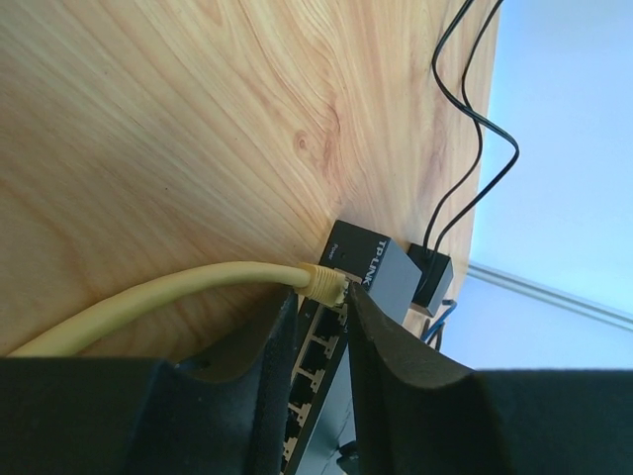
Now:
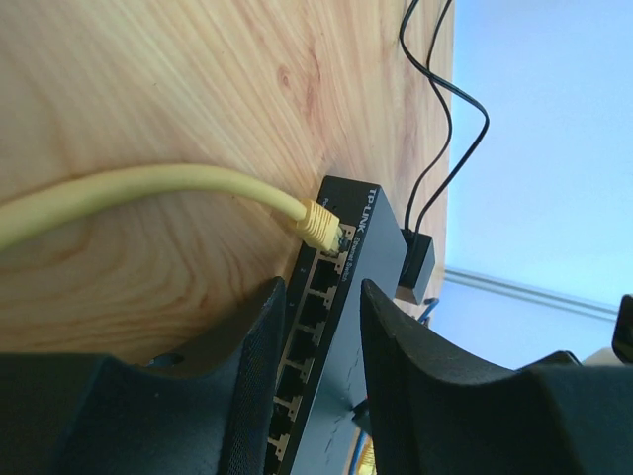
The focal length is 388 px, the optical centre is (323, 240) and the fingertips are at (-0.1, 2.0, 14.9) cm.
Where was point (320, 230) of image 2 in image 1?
[324, 291]
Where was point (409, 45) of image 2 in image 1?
[443, 67]
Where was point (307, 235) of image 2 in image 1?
[310, 296]
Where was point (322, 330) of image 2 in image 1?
[321, 377]
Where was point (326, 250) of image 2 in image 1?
[330, 305]
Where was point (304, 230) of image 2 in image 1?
[307, 294]
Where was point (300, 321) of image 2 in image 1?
[300, 364]
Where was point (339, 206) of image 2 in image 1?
[348, 253]
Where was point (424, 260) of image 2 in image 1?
[441, 278]
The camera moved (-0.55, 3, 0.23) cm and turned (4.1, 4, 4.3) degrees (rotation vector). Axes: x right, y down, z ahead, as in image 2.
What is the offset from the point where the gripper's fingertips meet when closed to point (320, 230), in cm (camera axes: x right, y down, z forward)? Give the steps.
Same point in image 1: (324, 291)
Lens distortion: small
Corrected for the turn = (324, 291) rotated by (-4.1, -4, -4.3) degrees = (302, 320)
Disparity in y = 320 - 230 = 90 px
Pixels from centre = 320 - 240 = 80 px
Depth = (focal length · move down - pixels from centre · move ahead) / disparity = (388 · 3 - 80 · 0.23) / 90 = (1164 - 18.4) / 90 = 1145.6 / 90 = 12.7 cm
Right of the camera = (x - centre x) · depth / focal length = (320 - 323) · 12.7 / 388 = -0.1 cm
Down from the camera = (y - centre y) · depth / focal length = (230 - 240) · 12.7 / 388 = -0.3 cm
From the fingertips = (right, down, depth) - fingertips = (-0.1, -0.3, 12.7) - (-0.1, 2.0, 14.9) = (0.0, -2.3, -2.2) cm
If I closed now, would that point be between the fingertips? no
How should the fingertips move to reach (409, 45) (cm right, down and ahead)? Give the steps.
Same point in image 1: (443, 67)
Lens distortion: small
Corrected for the turn = (443, 67) rotated by (-4.1, -4, -4.3) degrees = (399, 95)
Disparity in y = 95 - 45 = 50 px
Pixels from centre = 95 - 240 = -145 px
Depth = (focal length · move down - pixels from centre · move ahead) / disparity = (388 · 3 - (-145) · 0.23) / 50 = (1164 - (-33.35)) / 50 = 1197.35 / 50 = 23.9 cm
Right of the camera ≈ 5.4 cm
Down from the camera ≈ -12.2 cm
From the fingertips = (right, down, depth) - fingertips = (5.4, -12.2, 23.9) - (-0.1, 2.0, 14.9) = (5.5, -14.2, 9.0) cm
If I closed now, would that point be between the fingertips? no
